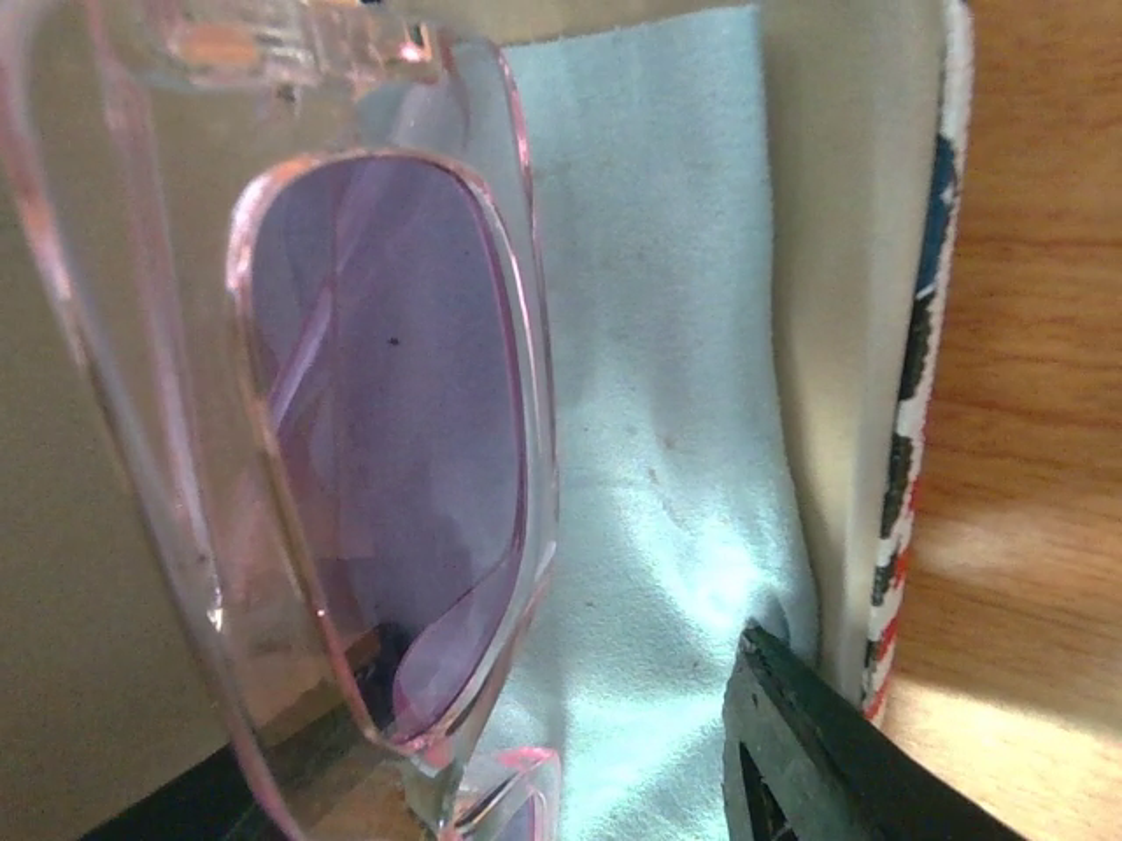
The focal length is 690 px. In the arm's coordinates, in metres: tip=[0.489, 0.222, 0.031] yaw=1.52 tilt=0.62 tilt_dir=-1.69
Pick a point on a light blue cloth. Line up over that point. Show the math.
Light blue cloth: pixel (679, 547)
Spot straight below the gripper: (612, 607)
Gap right in the image ≈ 0.009 m
Gap up in the image ≈ 0.012 m
Image right, in the arm's axes = (cos(yaw), sin(yaw)) = (cos(1.52), sin(1.52)) = (0.051, 0.999)
Image up, in the arm's axes = (-sin(yaw), cos(yaw)) = (-0.999, 0.051)
Move = gap right × image right + gap up × image up = 0.009 × (0.051, 0.999) + 0.012 × (-0.999, 0.051) = (-0.012, 0.010) m
New position = tip + move = (0.489, 0.222) + (-0.012, 0.010) = (0.477, 0.232) m
Length of the move = √((-0.012)² + 0.010²) = 0.016 m
Lined up before the move (within 0.02 m)? 0.016 < 0.02, so yes
